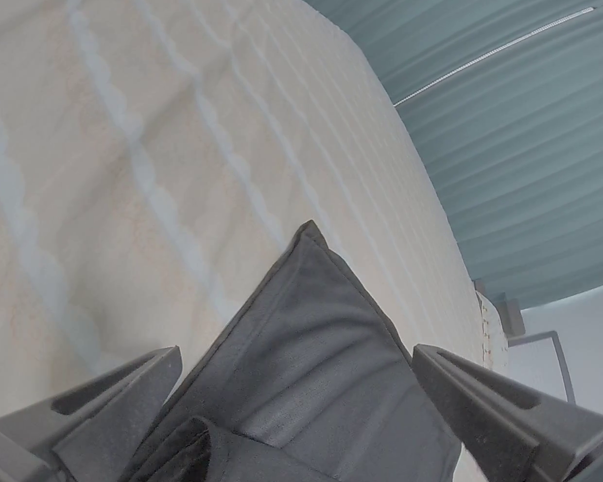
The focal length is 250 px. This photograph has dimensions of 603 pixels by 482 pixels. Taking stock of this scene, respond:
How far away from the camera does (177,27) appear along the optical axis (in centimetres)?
18.2

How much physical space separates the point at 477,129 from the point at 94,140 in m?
1.629

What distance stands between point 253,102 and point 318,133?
11.4cm

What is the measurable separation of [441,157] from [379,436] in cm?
150.7

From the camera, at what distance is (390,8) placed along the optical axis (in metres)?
1.046

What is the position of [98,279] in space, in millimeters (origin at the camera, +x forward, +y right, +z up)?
(104, -101, -20)

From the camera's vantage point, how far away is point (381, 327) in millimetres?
288

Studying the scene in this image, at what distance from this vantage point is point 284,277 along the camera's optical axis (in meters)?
0.198

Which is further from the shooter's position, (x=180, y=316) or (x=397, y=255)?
(x=397, y=255)

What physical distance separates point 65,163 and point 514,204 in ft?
6.020

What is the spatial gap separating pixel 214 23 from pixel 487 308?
1.651m

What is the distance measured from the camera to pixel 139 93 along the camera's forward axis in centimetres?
14.0

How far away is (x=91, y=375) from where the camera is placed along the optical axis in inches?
3.47

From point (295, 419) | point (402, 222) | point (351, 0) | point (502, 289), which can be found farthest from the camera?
point (502, 289)

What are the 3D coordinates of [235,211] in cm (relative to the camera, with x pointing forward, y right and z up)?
(18.6, -5.0, 2.2)

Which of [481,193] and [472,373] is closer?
[472,373]

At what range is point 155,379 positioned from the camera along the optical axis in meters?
0.077

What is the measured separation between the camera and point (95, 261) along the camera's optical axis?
0.104m

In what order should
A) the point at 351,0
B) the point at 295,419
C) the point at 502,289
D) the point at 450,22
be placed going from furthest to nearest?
the point at 502,289, the point at 351,0, the point at 450,22, the point at 295,419

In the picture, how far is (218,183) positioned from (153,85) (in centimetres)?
9.2

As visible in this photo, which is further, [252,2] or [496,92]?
[496,92]

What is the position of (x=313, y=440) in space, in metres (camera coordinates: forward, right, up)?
(0.170, 0.010, -0.159)

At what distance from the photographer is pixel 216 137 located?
0.189 m
